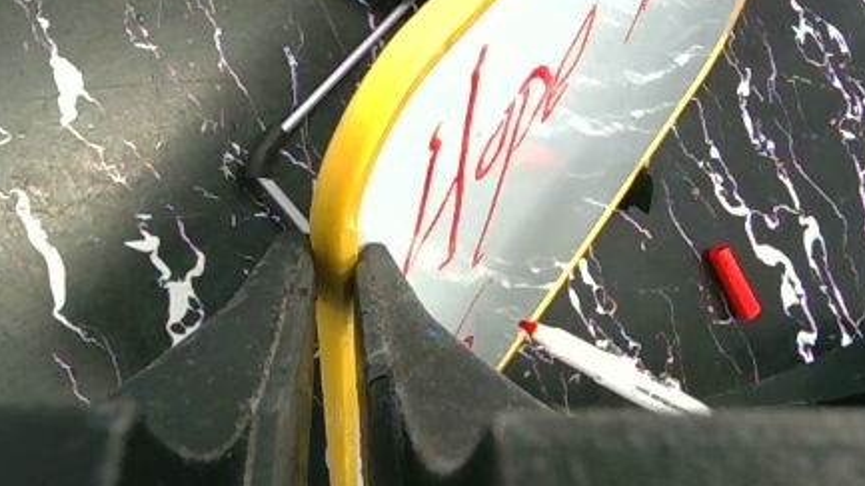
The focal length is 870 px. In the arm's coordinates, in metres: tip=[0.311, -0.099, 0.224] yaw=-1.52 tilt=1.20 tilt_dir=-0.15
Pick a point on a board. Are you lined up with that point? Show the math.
Board: at (464, 109)
Spot straight below the gripper: (79, 325)
Error right in the picture ~ 0.016 m
Error up in the picture ~ 0.024 m
Picture right, in the arm's axes = (cos(yaw), sin(yaw)) = (cos(-1.52), sin(-1.52)) = (0.051, -0.999)
Picture up, in the arm's axes = (-sin(yaw), cos(yaw)) = (0.999, 0.051)
Move = error right * picture right + error up * picture up = 0.016 * (0.051, -0.999) + 0.024 * (0.999, 0.051) = (0.025, -0.015) m
Target = tip + move = (0.311, -0.099) + (0.025, -0.015) = (0.336, -0.114) m
Distance to move = sqrt(0.025**2 + (-0.015)**2) = 0.029 m
Lined up (within 0.02 m)? 0.029 >= 0.02, so no
